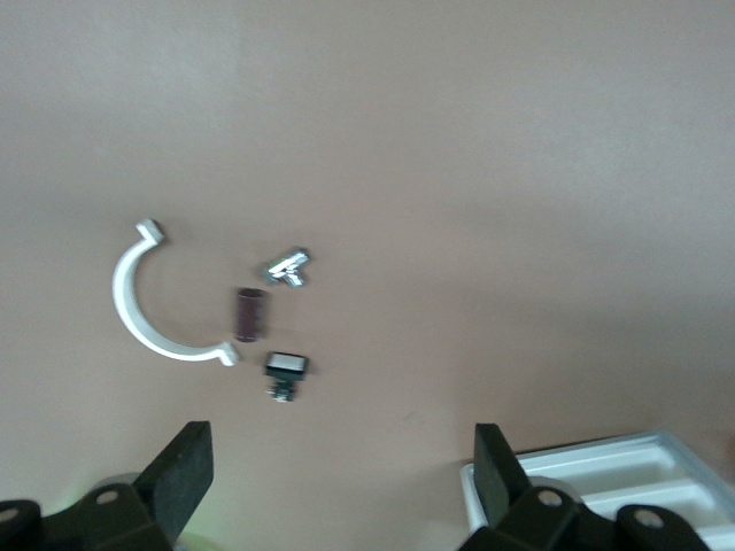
white curved clip (x, y): (134, 318)
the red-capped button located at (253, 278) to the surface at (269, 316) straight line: Can't see any red-capped button.
